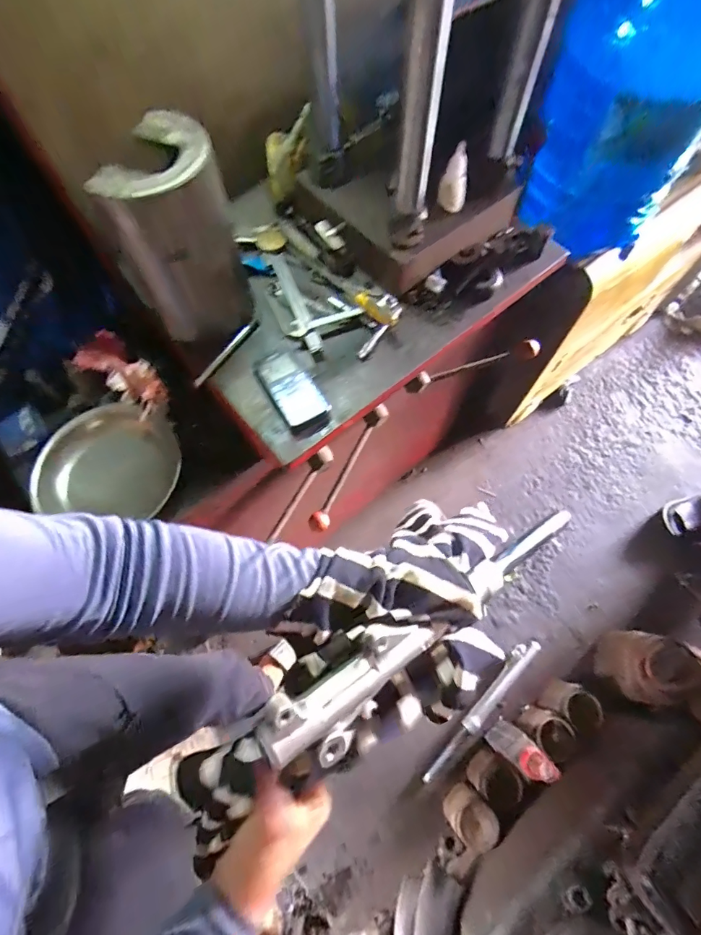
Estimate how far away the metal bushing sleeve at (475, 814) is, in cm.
101.4
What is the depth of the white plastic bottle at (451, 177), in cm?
51.3
